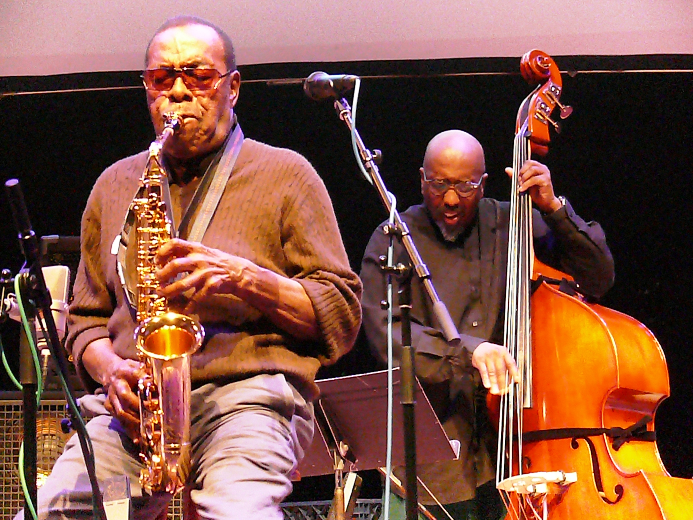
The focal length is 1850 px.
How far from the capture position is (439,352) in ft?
21.5

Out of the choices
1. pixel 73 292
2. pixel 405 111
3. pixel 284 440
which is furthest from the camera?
pixel 405 111

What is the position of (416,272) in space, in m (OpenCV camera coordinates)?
(0.19, 0.03, 4.93)

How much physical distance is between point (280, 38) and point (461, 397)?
7.31 feet

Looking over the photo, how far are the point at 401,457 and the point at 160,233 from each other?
1901mm

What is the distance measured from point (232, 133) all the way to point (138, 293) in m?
0.70

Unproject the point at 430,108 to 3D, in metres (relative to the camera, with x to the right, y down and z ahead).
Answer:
(0.40, -0.72, 8.80)

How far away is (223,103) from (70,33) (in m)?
3.53

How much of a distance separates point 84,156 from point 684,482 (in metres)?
4.37

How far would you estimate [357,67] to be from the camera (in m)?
8.43

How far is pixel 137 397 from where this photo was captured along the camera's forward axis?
4242 millimetres

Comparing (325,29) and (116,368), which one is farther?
(325,29)

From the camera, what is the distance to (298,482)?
8883 mm

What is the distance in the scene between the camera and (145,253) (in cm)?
450

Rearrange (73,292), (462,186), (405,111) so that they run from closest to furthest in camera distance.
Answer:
1. (73,292)
2. (462,186)
3. (405,111)

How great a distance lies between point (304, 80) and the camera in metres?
5.29

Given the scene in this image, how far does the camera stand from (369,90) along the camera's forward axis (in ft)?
28.7

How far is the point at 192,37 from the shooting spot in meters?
4.73

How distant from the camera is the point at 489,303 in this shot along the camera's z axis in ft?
23.0

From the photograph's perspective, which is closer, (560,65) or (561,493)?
(561,493)

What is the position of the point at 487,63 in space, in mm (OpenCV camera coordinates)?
(637, -886, 8344)

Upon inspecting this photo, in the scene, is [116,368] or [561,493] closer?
[116,368]
